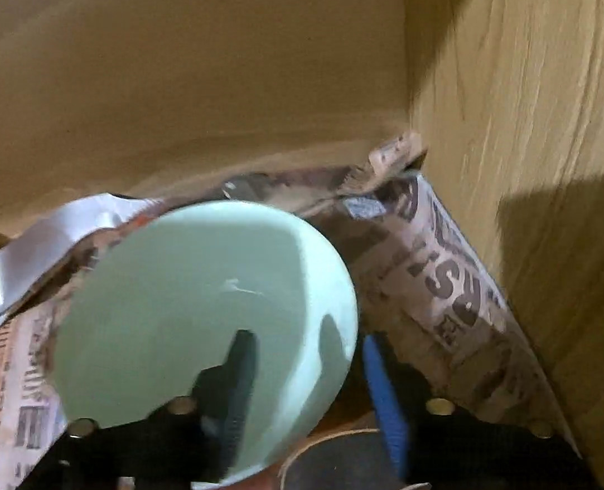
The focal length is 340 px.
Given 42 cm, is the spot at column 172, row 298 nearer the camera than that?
yes

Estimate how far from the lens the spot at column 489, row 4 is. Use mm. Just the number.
101

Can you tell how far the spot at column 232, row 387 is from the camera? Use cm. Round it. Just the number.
8

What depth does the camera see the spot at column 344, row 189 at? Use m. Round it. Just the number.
0.25

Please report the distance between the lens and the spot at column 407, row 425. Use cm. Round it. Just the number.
7

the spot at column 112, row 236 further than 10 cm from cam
yes

